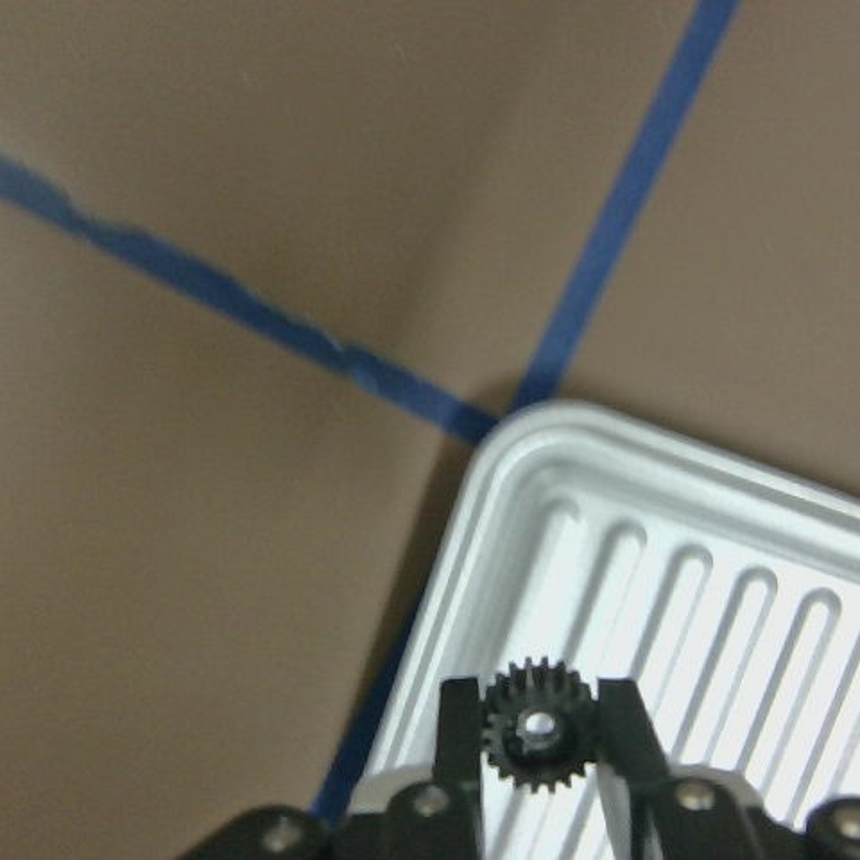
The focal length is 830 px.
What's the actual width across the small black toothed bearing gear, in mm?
18mm

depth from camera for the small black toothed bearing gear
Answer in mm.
144mm

